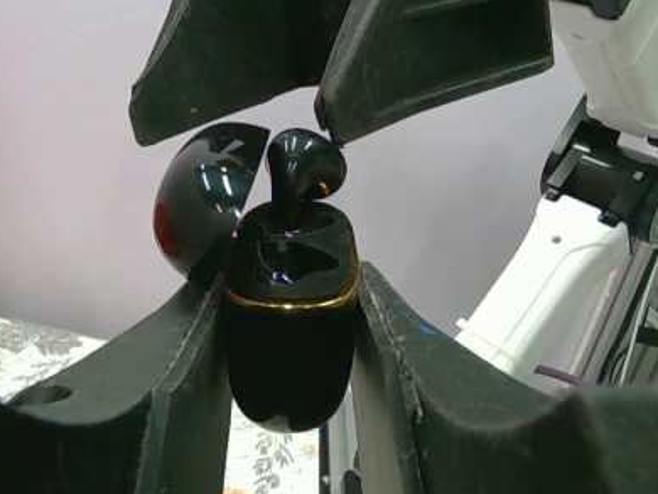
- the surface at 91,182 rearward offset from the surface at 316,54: 46.9cm
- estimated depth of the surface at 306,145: 13.6cm
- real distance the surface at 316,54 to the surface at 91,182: 53.3cm
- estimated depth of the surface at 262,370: 12.2cm
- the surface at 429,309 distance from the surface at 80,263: 40.1cm
